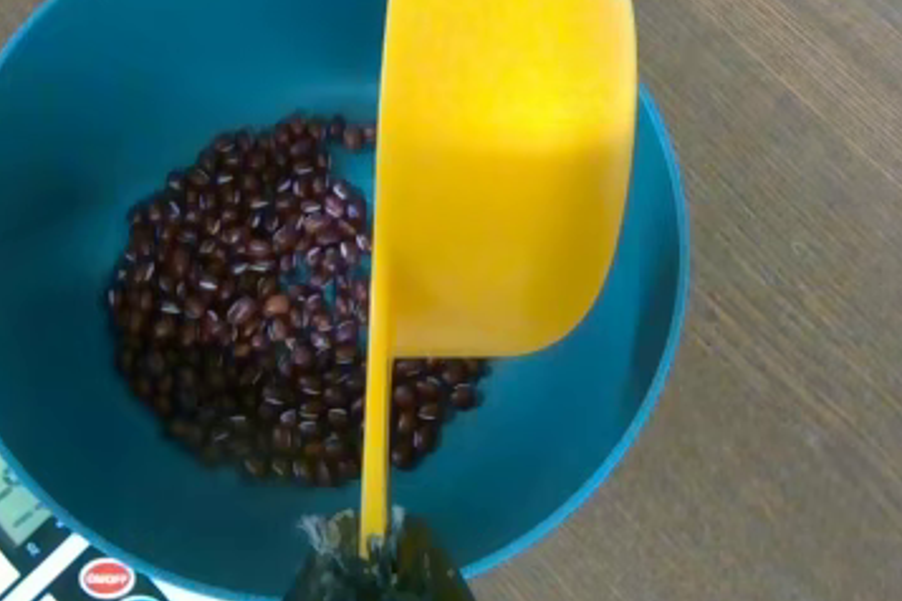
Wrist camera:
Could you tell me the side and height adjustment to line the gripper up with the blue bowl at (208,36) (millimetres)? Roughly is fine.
52 millimeters left and 31 millimeters up, roughly.
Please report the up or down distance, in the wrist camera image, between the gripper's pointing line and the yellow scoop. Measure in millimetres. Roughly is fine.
Roughly 53 millimeters up.
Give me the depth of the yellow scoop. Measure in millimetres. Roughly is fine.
101 millimeters.
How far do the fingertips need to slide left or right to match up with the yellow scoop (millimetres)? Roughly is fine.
Probably 15 millimeters right.
